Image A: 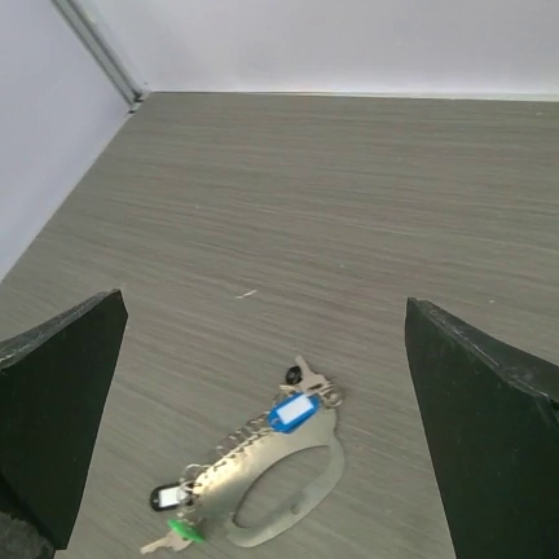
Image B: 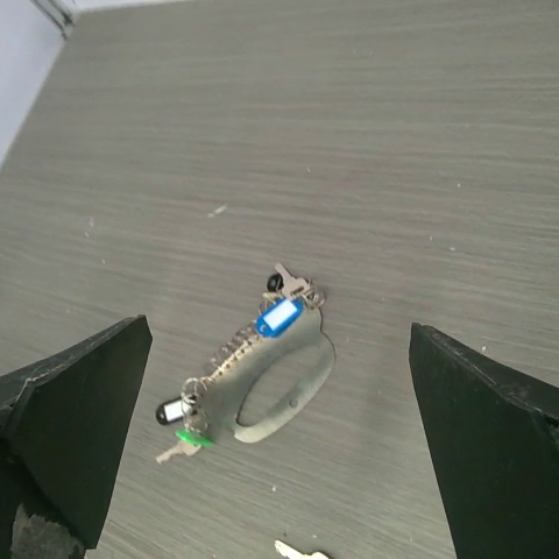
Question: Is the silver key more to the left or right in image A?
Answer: left

